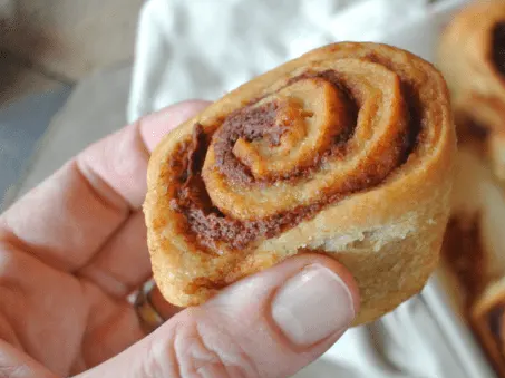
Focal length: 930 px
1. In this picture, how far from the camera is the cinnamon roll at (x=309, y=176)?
Approximately 17.2 centimeters.
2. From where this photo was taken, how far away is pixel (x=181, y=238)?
About 17.2 centimeters from the camera.
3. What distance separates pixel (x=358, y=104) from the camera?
17.8 centimeters or so.
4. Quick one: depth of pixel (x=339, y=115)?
Pixel (x=339, y=115) sits about 17.4 centimeters away.
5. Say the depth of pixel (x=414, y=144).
Close to 17.5 centimeters.
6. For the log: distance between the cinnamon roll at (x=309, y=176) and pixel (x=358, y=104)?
roughly 1.8 centimeters
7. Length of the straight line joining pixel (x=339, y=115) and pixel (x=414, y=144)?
Straight line: 1.5 centimeters.
